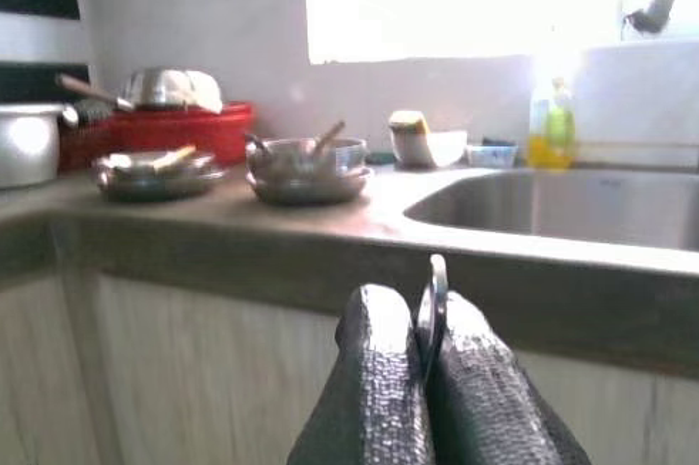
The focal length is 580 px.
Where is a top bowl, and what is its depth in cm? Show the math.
Pixel: (291, 162)
Opposite edges: (248, 161), (365, 157)
Span in pixels = √((365 − 248)² + (161 − 157)²) = 117 px
Physical span ≈ 13.9 cm
Depth = focal length × physical span ÷ span in pixels = 580 × 13.9 ÷ 117 = 68.9 cm
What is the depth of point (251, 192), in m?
0.79
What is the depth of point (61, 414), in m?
0.79
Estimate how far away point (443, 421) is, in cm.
7.0
